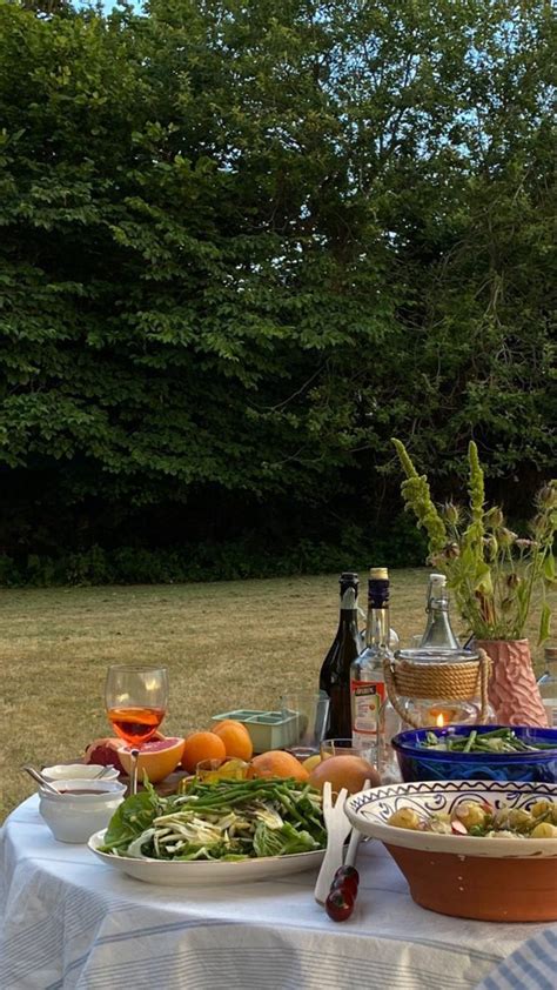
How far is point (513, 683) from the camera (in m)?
1.635
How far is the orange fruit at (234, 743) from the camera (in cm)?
175.8
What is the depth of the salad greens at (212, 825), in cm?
125.7
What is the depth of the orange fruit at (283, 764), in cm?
153.3
